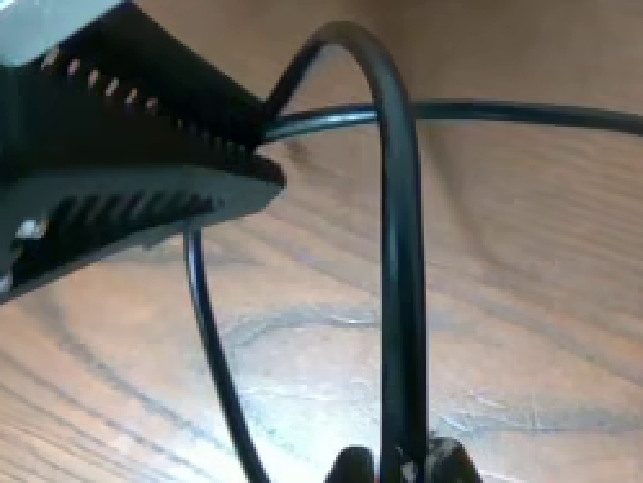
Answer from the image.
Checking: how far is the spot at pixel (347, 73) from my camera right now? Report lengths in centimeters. 34.8
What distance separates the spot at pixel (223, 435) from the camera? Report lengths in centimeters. 35.3
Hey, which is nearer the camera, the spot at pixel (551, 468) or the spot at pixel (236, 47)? spot at pixel (551, 468)
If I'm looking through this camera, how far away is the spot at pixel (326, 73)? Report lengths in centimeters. 35.0
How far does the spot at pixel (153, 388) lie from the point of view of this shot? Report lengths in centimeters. 36.4
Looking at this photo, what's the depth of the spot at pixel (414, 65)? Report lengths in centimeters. 34.2
